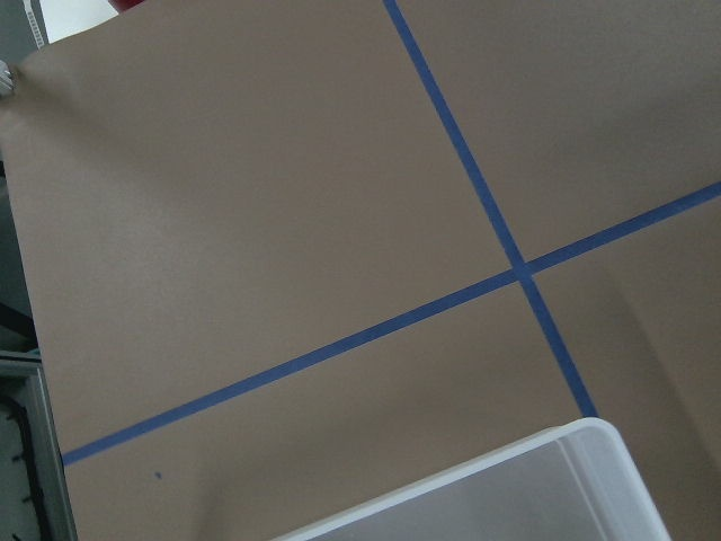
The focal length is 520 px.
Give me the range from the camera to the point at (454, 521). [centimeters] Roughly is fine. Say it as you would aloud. thirty-six centimetres
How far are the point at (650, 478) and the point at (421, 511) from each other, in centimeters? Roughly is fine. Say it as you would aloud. fifteen centimetres
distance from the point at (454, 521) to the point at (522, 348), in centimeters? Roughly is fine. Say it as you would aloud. thirteen centimetres
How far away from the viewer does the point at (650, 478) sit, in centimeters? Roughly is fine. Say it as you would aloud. thirty-five centimetres
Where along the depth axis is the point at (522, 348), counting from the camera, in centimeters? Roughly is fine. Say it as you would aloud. thirty-eight centimetres
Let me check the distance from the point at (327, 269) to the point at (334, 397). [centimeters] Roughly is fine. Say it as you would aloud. ten centimetres
